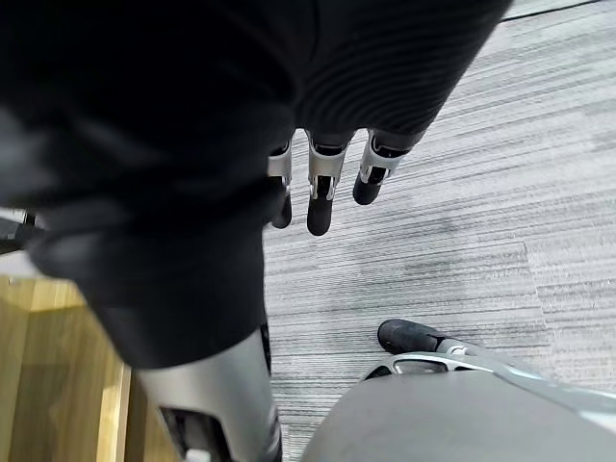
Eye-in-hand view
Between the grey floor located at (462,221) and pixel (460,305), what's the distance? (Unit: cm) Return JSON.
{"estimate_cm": 14.6}
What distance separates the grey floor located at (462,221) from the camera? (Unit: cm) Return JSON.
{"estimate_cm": 51.2}
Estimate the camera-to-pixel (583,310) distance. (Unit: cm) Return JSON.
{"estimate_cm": 42.6}
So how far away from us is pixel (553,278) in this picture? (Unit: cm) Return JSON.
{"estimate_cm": 44.8}
